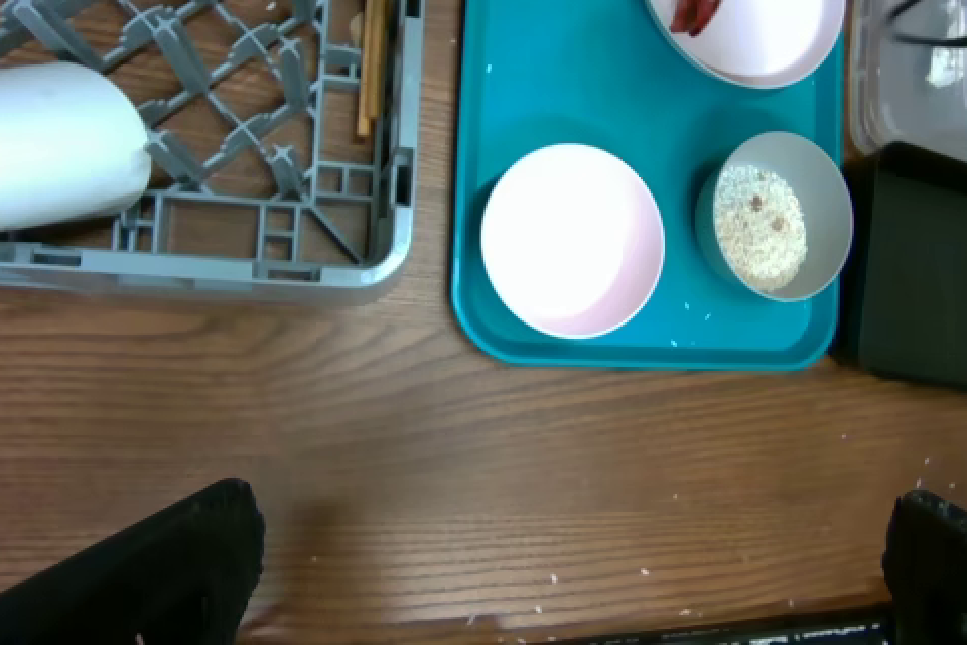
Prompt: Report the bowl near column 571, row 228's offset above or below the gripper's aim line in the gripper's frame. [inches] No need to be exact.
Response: 3 in down.

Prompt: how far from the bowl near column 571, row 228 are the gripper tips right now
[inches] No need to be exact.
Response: Roughly 14 in.

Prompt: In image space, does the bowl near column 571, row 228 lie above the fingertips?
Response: Yes.

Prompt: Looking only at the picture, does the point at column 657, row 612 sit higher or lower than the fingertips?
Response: Lower.

